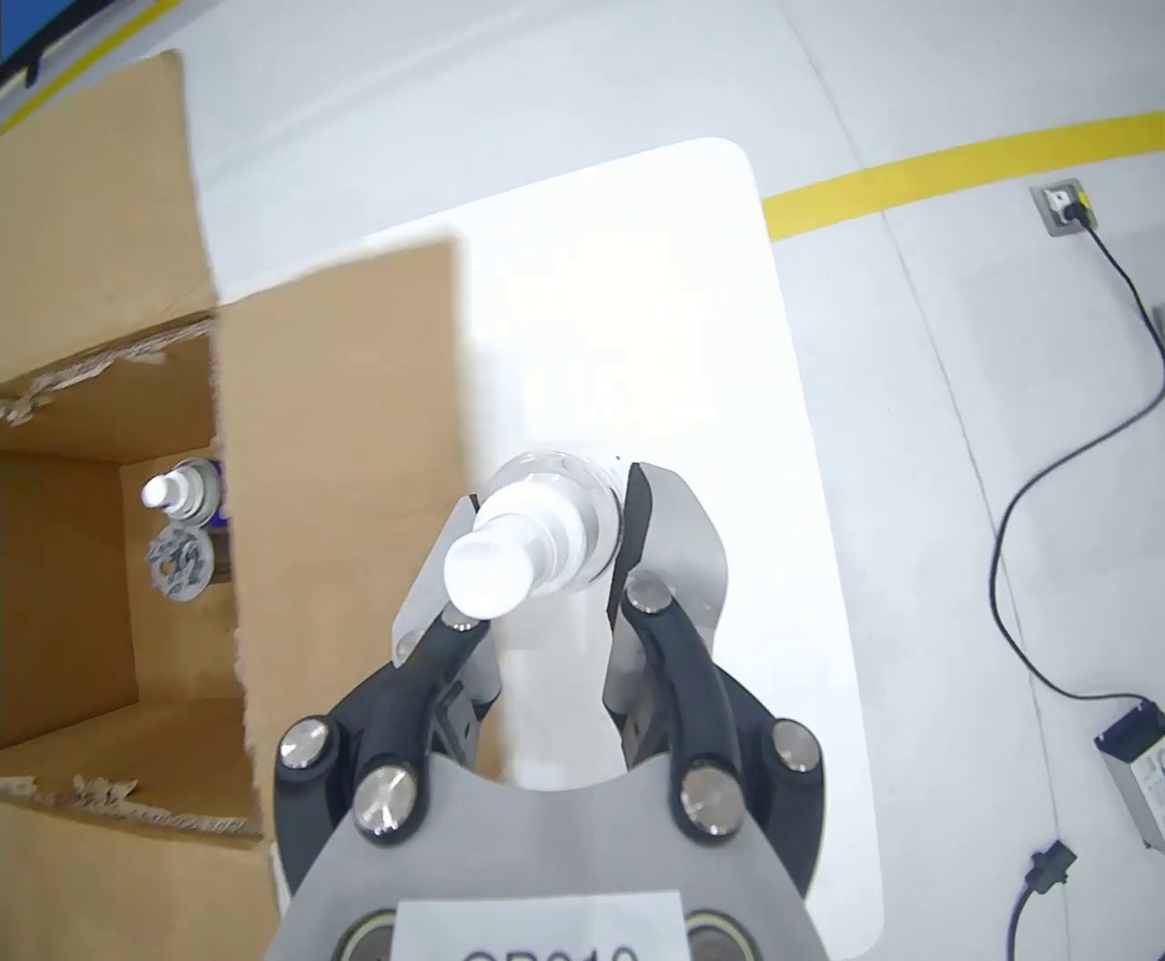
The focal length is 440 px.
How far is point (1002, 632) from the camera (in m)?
0.71
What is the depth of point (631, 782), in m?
0.06
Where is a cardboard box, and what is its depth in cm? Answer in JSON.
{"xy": [143, 719], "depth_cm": 33.3}
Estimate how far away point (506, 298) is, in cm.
33.5
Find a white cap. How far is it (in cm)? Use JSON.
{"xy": [528, 541], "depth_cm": 8.9}
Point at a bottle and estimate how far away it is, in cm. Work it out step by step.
Location: (187, 491)
Opposite edges: (184, 460), (184, 523)
Size in pixels = 523 − 460 = 63 px
Physical size ≈ 3.7 cm
Depth = focal length × physical size ÷ size in pixels = 440 × 3.7 ÷ 63 = 25.8 cm
